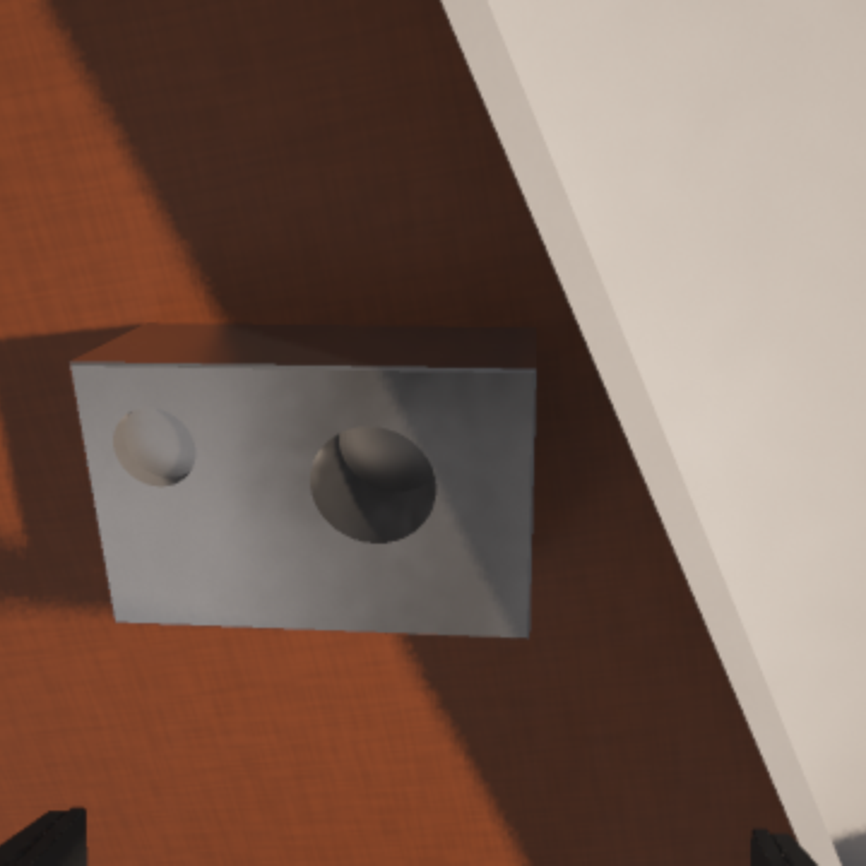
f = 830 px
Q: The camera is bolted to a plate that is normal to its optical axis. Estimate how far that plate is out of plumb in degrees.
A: 69 deg
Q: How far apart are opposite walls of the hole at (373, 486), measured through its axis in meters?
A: 0.02 meters
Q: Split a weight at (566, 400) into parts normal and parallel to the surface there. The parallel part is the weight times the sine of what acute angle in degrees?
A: 0 deg
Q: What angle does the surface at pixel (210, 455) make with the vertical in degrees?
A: 90 deg
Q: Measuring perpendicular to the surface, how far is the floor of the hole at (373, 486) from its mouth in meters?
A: 0.02 meters
